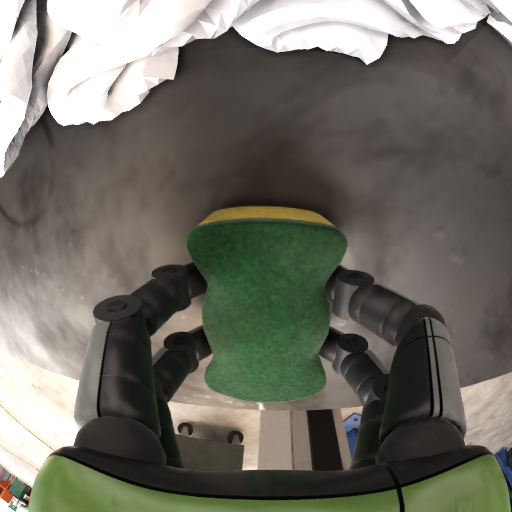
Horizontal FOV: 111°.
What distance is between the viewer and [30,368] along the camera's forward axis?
144.7 centimetres

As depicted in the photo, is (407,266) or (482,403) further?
(482,403)

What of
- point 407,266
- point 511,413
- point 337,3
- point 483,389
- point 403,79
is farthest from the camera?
point 511,413

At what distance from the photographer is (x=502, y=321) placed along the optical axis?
143 mm

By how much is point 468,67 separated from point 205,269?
18.6 centimetres

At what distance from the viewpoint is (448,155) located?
11.0 centimetres

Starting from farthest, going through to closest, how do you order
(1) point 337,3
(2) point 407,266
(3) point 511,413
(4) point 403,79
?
(3) point 511,413 > (2) point 407,266 > (4) point 403,79 > (1) point 337,3

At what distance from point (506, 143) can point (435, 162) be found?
0.215 ft

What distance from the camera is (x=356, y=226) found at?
0.13 metres

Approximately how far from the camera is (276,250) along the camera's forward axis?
3.88 inches

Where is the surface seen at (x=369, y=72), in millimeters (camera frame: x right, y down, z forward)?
(56, -91, 101)

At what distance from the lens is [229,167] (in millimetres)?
121

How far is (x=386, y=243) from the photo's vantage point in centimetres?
12.9

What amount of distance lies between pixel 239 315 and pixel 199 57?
0.12 metres

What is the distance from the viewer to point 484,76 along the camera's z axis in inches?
3.54

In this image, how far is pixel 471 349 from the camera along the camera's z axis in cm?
15.2

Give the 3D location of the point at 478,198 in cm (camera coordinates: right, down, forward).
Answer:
(13.2, -3.4, 11.6)

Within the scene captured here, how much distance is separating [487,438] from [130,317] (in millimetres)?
3540

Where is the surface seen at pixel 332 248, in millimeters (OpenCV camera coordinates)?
(30, -3, 101)

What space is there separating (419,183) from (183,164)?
122mm

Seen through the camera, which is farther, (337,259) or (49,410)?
(49,410)

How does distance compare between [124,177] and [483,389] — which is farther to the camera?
[483,389]
